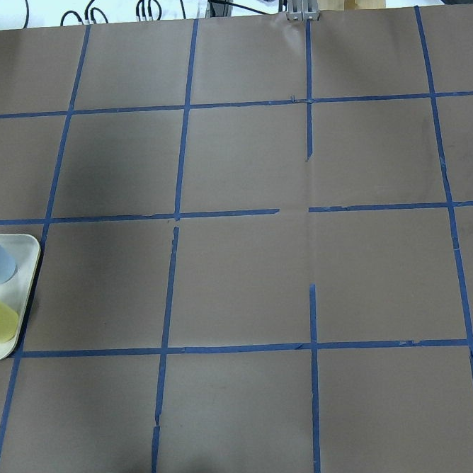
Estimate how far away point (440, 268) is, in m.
0.82
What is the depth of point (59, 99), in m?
1.02
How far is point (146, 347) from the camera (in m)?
0.80
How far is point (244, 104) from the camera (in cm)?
98.9
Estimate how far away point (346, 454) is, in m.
0.71
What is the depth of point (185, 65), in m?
1.04
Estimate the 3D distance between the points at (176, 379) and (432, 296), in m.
0.43
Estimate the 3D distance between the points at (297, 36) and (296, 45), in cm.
2.3
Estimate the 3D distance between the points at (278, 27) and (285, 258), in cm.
52.6
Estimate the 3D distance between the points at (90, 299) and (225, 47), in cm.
57.8
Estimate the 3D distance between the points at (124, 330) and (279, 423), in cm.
29.4
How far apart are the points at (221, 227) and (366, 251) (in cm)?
25.7
